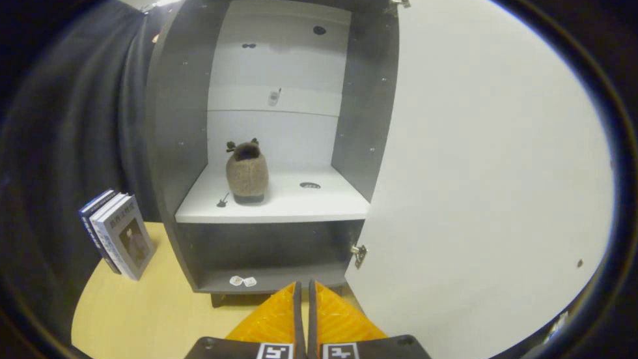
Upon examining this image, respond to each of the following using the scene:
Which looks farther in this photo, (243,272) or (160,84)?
(243,272)

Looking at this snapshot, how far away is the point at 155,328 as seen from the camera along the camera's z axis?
0.251 metres

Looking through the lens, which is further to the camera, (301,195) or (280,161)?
(280,161)

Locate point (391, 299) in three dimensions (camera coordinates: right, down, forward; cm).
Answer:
(11.6, 20.7, 26.6)

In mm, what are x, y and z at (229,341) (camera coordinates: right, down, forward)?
(-34, 70, 53)

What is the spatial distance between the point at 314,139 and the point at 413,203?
369 mm

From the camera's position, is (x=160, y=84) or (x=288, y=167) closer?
(x=160, y=84)

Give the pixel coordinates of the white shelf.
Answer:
(303, 206)

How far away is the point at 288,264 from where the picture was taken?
0.422m

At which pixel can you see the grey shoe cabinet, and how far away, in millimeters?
(173,123), 248 millimeters

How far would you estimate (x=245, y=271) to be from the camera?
37.9 cm

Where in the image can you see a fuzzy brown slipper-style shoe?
[247,171]

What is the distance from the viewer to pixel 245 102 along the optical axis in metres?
0.473

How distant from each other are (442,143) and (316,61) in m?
0.427

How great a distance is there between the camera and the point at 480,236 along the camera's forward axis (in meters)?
0.161

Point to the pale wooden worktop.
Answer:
(146, 320)

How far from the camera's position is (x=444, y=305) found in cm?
17.6

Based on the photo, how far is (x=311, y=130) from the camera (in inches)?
21.81

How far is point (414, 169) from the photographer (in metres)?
0.264

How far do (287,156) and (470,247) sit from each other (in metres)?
0.485

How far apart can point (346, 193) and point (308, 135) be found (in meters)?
0.243
